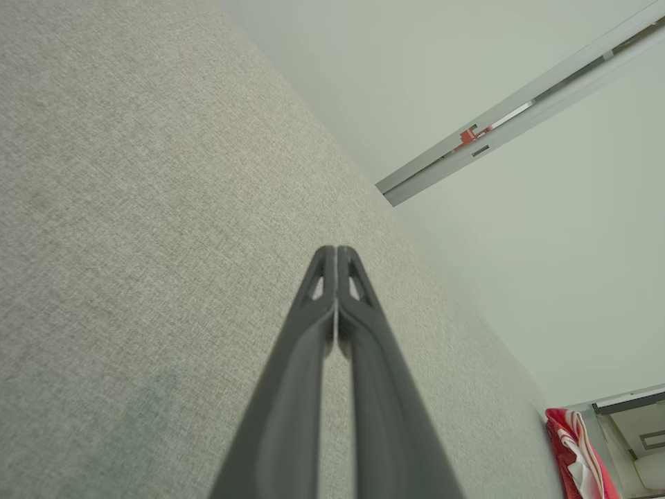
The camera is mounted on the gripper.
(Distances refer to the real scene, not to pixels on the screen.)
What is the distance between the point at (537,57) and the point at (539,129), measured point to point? 13.5 centimetres
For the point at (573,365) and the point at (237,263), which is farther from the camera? The point at (573,365)
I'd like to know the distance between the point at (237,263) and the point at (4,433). 12.4 centimetres
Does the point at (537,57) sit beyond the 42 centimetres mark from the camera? Yes
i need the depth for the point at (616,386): 105.9 centimetres
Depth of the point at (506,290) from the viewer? 90.5 centimetres
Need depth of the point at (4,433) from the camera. 10.7 centimetres
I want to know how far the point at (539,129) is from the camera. 65.5 centimetres
